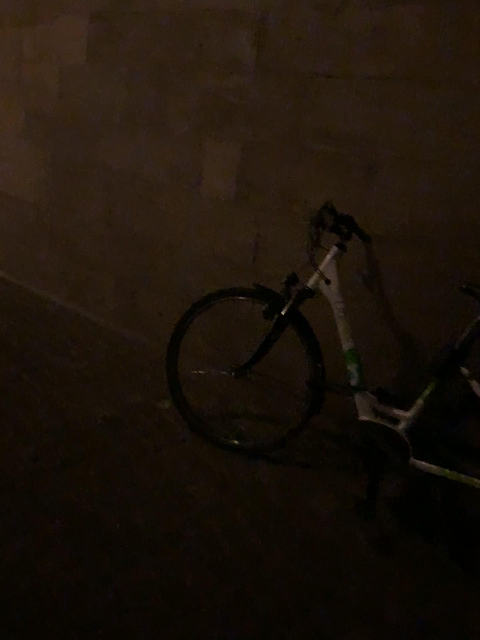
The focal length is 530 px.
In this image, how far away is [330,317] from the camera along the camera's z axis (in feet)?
8.20

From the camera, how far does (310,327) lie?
96.4 inches

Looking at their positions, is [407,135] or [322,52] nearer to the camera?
[407,135]

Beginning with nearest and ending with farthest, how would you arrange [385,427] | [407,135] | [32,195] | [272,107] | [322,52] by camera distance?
1. [385,427]
2. [407,135]
3. [322,52]
4. [272,107]
5. [32,195]

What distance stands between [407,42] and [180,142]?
123cm

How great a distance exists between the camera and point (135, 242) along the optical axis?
3.12 meters

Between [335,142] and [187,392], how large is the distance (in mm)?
1406

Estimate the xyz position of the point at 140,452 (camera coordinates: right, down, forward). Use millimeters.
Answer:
(-410, 577, 2197)

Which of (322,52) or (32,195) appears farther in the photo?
(32,195)

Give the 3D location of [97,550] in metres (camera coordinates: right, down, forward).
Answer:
(-0.45, 0.75, 1.68)

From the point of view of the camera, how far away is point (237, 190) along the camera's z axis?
263 cm

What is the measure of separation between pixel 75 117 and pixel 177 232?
107 cm

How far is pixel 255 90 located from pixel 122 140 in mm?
931

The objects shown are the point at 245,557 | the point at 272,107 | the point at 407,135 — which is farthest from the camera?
the point at 272,107

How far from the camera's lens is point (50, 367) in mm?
2770

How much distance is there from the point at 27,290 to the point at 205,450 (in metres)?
2.21

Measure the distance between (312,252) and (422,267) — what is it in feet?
1.57

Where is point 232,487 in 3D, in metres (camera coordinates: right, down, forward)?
(-0.03, 0.67, 2.05)

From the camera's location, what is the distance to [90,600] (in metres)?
1.52

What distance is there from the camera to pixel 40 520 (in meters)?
1.78

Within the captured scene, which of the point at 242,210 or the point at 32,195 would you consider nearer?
the point at 242,210

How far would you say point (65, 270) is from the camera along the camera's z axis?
3562 mm

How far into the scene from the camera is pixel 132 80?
9.61ft
